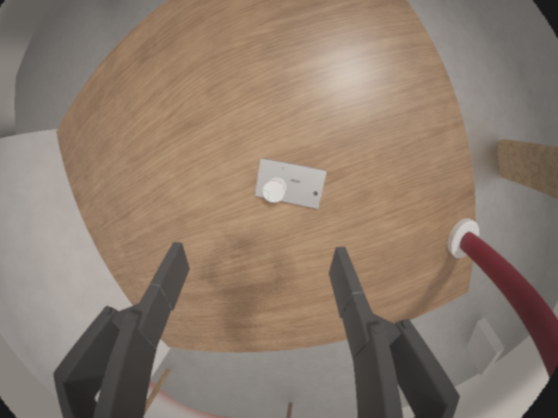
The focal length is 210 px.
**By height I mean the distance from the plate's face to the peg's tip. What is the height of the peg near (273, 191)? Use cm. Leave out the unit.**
3

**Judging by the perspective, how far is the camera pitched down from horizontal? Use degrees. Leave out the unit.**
69

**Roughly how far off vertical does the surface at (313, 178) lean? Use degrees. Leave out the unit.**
90

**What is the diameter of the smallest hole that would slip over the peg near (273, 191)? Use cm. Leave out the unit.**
3

